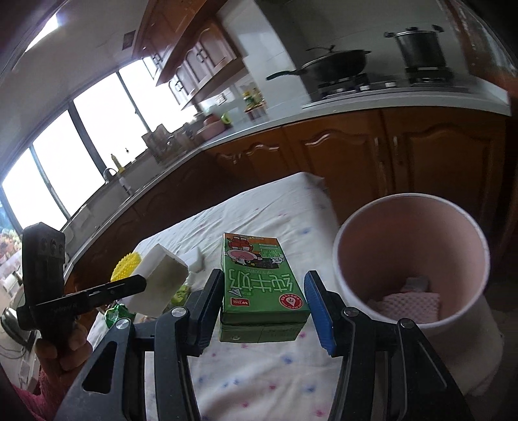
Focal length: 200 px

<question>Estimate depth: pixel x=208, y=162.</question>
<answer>156 cm</answer>
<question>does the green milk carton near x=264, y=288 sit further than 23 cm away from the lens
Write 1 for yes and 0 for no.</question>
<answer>0</answer>
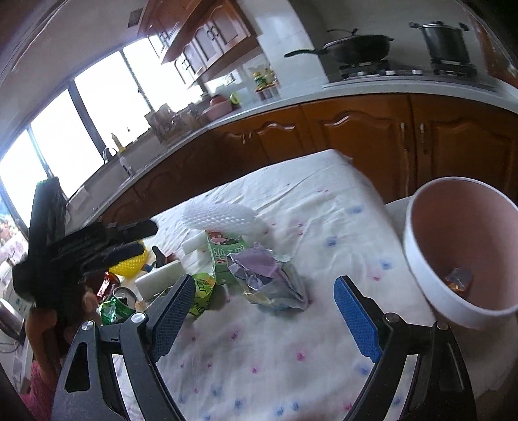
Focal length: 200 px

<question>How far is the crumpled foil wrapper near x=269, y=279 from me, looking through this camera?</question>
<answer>18 cm</answer>
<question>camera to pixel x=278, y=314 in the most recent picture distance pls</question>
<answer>19 cm</answer>
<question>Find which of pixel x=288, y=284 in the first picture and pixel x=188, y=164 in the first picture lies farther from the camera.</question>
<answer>pixel x=188, y=164 in the first picture</answer>
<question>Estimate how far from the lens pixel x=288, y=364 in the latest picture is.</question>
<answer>15 cm</answer>
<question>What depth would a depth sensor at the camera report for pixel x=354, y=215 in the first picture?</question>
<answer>26 cm</answer>
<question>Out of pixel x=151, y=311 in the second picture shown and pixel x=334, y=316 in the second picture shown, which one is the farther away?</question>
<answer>pixel x=334, y=316 in the second picture shown</answer>
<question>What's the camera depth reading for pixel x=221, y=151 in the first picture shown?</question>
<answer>134 cm</answer>
